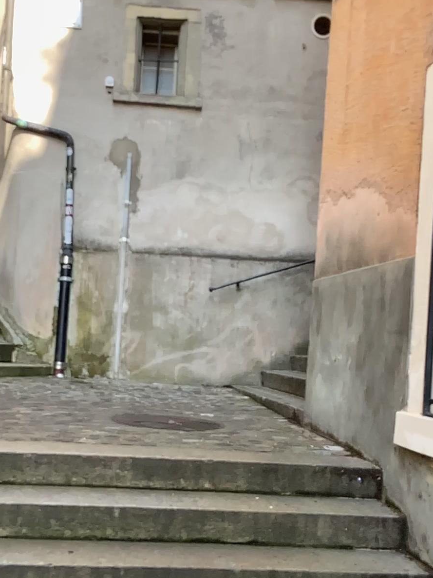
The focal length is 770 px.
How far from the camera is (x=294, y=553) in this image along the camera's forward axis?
10.5 ft

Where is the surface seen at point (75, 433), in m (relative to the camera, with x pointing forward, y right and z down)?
(3.99, -0.74, 0.75)

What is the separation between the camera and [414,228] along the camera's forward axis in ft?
11.8

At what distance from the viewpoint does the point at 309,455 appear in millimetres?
3941

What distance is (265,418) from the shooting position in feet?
15.1

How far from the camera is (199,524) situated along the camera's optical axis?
3.31 metres

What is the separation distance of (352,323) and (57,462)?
5.81ft

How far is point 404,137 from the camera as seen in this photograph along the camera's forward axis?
3812 mm

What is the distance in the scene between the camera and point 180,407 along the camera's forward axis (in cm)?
474

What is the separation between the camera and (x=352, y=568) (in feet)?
10.2

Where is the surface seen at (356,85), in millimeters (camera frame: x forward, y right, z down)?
(4624, 818, -1185)

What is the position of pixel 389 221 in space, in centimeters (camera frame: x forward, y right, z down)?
(391, 86, -33)

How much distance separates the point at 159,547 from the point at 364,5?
3.24 m

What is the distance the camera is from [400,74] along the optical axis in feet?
12.9
